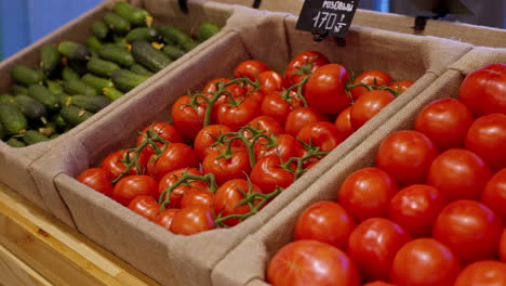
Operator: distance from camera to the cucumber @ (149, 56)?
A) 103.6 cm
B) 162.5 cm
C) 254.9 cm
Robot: B
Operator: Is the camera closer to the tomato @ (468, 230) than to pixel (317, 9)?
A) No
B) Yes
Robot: B
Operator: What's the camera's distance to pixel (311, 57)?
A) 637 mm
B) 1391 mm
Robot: B
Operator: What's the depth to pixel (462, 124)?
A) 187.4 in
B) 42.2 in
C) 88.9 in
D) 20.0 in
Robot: B
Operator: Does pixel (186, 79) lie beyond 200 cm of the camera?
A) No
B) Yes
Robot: A
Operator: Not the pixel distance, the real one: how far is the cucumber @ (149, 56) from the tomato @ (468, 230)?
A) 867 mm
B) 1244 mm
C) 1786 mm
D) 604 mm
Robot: A
